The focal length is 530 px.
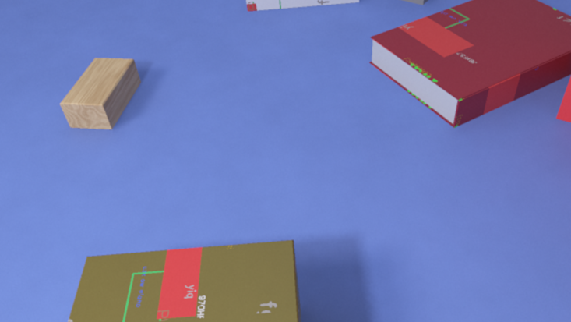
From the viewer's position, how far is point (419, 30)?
50.8 cm

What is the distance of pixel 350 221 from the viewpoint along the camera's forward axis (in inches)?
14.81

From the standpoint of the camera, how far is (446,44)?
48.7 centimetres

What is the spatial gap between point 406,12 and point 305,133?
236 mm

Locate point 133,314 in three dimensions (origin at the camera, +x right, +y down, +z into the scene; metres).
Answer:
(-0.073, 0.074, 0.257)

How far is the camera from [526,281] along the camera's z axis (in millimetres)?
330

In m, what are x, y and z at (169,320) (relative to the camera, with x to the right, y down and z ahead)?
(-0.055, 0.076, 0.252)

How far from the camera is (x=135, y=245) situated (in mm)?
375

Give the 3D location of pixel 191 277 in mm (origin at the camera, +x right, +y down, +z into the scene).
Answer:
(-48, 59, 270)

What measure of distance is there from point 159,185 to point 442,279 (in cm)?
22.3

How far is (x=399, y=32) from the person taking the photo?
0.508 meters

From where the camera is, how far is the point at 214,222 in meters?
0.385

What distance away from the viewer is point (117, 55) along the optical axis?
1.870 ft

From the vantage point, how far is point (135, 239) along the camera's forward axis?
379mm
